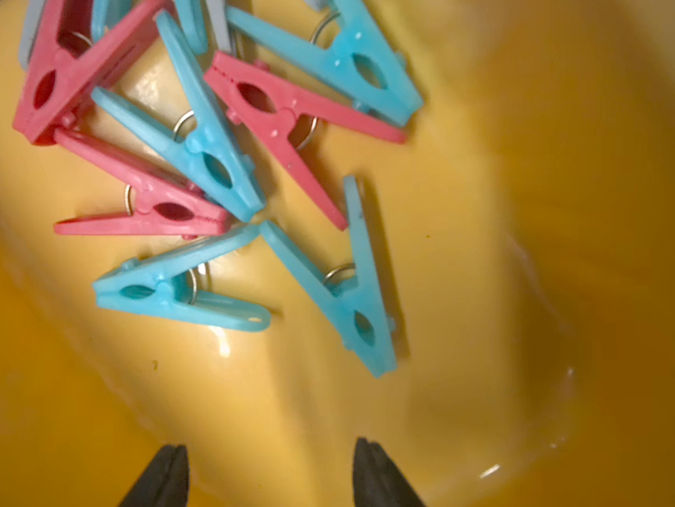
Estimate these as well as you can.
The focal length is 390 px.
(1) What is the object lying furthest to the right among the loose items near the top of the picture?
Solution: A light blue clothespin
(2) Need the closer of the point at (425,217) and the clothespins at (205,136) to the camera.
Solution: the clothespins at (205,136)
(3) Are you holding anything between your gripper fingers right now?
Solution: No, nothing.
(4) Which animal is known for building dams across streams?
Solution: Beavers are known for building dams across streams.
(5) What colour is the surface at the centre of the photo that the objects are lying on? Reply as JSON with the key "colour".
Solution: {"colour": "yellow"}
